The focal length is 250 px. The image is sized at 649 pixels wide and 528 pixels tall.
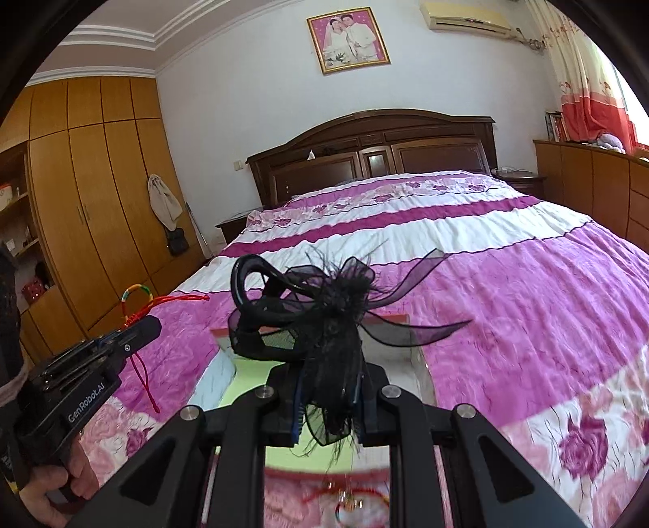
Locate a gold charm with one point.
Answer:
(349, 498)

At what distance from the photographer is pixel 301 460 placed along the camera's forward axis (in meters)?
0.213

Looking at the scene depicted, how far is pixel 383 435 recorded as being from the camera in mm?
62

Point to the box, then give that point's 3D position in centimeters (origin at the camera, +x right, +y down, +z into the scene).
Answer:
(221,368), at (-15.5, 12.7, 33.5)

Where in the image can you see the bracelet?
(138, 295)

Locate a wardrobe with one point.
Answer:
(102, 203)

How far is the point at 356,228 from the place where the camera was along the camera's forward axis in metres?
0.858

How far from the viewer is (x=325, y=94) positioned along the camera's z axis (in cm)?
154.1

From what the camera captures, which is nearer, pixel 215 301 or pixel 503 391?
pixel 503 391

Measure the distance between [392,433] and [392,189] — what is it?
1.342 metres

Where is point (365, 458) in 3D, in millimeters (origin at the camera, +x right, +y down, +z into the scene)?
(40, 174, 201)

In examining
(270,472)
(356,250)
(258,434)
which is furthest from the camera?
(356,250)

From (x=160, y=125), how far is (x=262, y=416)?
2.849 meters

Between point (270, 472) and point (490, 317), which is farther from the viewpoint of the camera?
point (490, 317)

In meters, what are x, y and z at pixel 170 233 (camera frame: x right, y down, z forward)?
(-1.424, -0.452, 1.951)

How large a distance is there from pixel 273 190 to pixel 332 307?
198.3cm

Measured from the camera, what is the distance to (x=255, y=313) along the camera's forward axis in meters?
0.102

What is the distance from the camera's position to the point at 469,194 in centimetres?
98.2

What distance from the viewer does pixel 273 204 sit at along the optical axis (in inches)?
74.20

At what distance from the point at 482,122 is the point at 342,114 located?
3.705 feet

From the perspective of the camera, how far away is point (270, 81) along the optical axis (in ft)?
5.006
